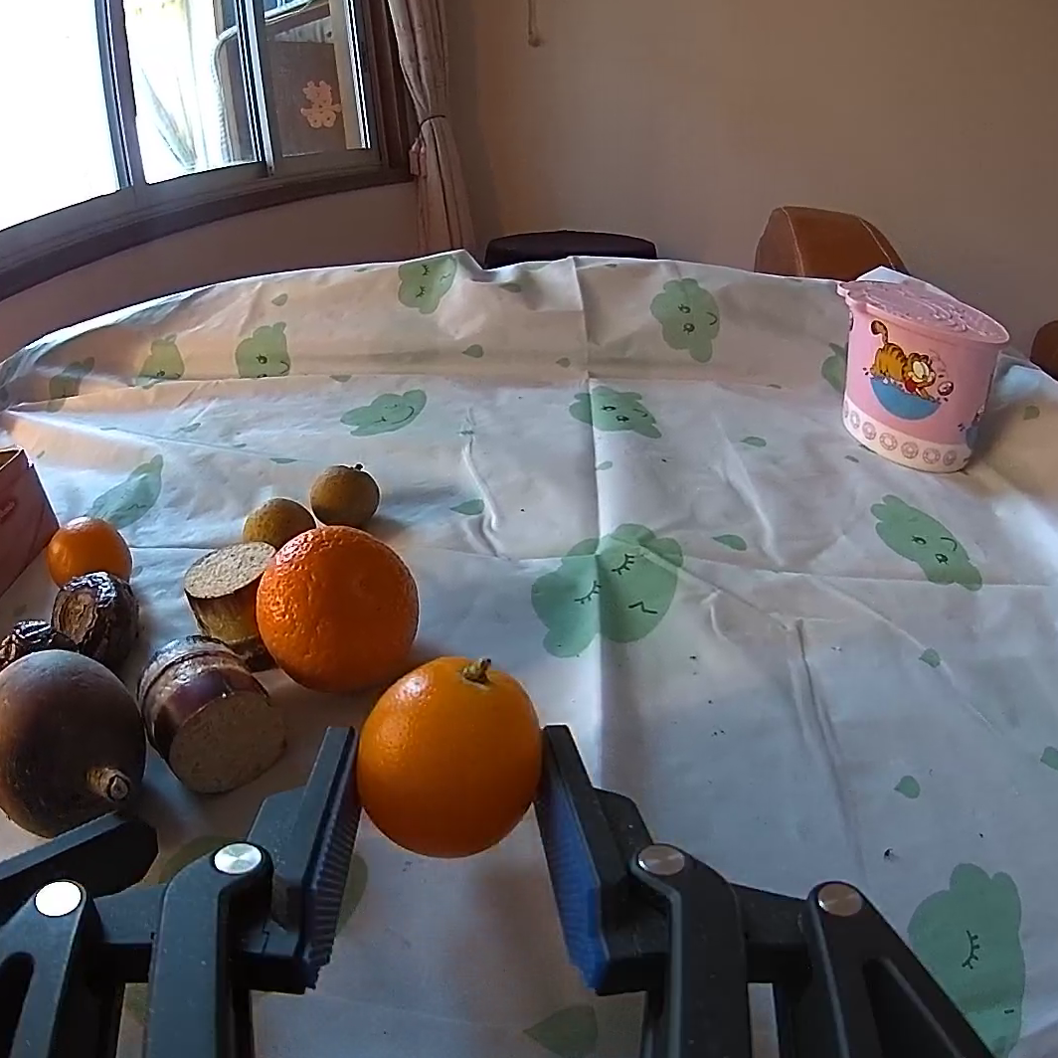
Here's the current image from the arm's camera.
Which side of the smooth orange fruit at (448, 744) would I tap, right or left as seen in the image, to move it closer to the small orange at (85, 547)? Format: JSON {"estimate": "right"}
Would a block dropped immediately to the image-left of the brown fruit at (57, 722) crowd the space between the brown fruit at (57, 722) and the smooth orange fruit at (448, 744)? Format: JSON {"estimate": "no"}
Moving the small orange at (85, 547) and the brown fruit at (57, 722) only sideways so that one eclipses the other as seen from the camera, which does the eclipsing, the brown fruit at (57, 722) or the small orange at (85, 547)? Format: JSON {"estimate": "the brown fruit"}
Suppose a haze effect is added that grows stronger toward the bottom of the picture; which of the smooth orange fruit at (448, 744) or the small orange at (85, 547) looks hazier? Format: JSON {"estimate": "the smooth orange fruit"}
